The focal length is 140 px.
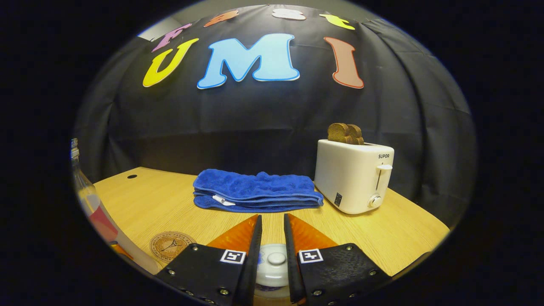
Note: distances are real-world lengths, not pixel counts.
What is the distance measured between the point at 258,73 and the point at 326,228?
0.509m

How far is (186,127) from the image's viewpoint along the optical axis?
408 millimetres

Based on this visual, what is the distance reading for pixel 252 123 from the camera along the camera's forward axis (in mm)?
409

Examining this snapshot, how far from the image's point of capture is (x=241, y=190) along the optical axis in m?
0.314

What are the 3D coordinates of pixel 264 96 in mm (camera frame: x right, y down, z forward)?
(-25, -217, 389)

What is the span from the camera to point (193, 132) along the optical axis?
0.413m

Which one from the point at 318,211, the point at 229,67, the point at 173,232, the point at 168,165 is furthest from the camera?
the point at 168,165

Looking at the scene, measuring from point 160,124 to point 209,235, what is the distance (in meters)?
0.516

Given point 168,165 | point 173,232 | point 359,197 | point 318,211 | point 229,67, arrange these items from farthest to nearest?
1. point 168,165
2. point 229,67
3. point 318,211
4. point 359,197
5. point 173,232

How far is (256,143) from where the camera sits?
0.426 metres

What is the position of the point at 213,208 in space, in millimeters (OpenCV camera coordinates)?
(-131, 131, 259)

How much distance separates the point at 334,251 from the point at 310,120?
415 mm

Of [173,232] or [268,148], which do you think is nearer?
[173,232]

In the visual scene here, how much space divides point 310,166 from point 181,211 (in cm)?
40.9

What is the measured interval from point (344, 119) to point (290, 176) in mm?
295

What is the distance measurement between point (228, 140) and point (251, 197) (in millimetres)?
238

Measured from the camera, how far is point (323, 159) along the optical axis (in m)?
0.348

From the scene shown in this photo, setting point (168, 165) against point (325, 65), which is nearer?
point (325, 65)

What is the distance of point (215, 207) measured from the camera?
10.38 inches

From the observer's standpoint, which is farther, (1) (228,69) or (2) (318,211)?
(1) (228,69)

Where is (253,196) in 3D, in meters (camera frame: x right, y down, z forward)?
(-0.040, 0.098, 0.278)

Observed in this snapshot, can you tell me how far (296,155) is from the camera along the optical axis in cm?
43.8

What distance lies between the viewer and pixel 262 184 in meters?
0.347
